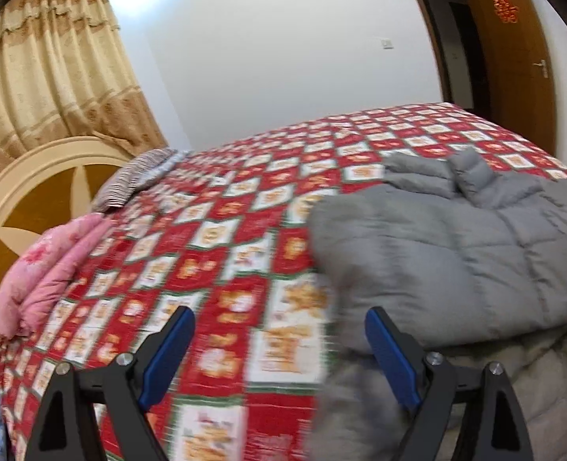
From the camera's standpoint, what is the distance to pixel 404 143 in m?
0.544

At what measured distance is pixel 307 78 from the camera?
5.776 ft

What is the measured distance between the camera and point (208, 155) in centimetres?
118.4

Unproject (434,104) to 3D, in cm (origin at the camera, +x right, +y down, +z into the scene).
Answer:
(74.0, -62.7, 90.3)

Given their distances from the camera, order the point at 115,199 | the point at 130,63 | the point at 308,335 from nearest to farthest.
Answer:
the point at 308,335, the point at 115,199, the point at 130,63

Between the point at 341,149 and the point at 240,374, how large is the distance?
1.939ft

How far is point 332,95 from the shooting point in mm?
1820

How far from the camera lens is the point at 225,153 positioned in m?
1.062

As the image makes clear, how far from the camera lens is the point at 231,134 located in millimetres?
2138

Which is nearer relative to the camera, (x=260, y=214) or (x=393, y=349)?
(x=393, y=349)

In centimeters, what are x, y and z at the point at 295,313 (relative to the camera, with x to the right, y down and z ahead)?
(1.3, 8.5, 24.0)

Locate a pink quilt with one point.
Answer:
(43, 266)

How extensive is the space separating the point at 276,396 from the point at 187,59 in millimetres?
2487

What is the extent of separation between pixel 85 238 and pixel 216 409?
0.735m

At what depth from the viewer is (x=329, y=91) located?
1.799 m

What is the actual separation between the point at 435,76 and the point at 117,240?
2498 mm

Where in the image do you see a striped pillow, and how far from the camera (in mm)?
[138, 175], 1083 mm

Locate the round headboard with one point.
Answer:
[15,196]

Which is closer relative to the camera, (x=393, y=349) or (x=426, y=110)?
(x=393, y=349)

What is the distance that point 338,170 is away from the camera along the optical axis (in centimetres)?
48.7
